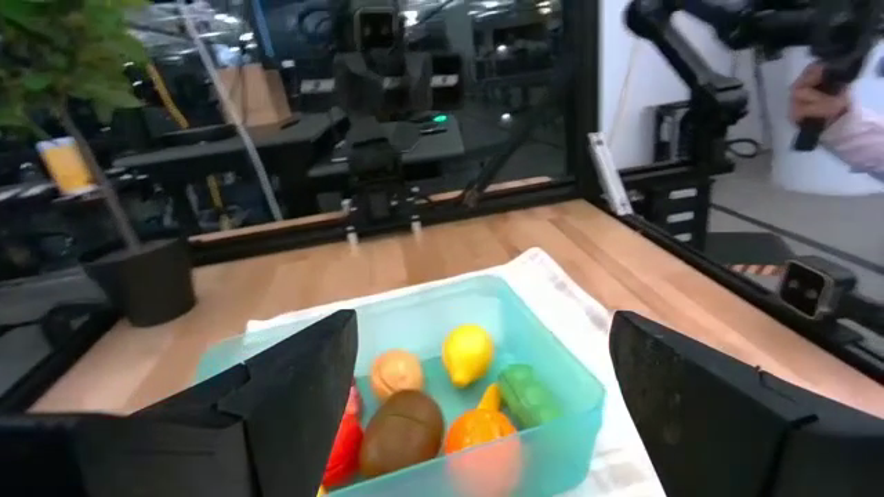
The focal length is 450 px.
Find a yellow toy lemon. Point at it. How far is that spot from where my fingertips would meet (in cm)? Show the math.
Where the fingertips would meet: pixel (487, 331), depth ≈ 11.0 cm
Yellow toy lemon: pixel (467, 347), depth ≈ 36.8 cm
Forward = object depth − fingertip depth = 36.8 − 11.0 = 25.8 cm
Right of the fingertips ≈ 0.7 cm
Down from the fingertips ≈ 5.8 cm
Total distance = √(forward² + right² + down²) = √(25.8² + 0.7² + 5.8²) = 26.5 cm
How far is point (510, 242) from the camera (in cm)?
65.9
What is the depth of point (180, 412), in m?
0.061
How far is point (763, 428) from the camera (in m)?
0.060
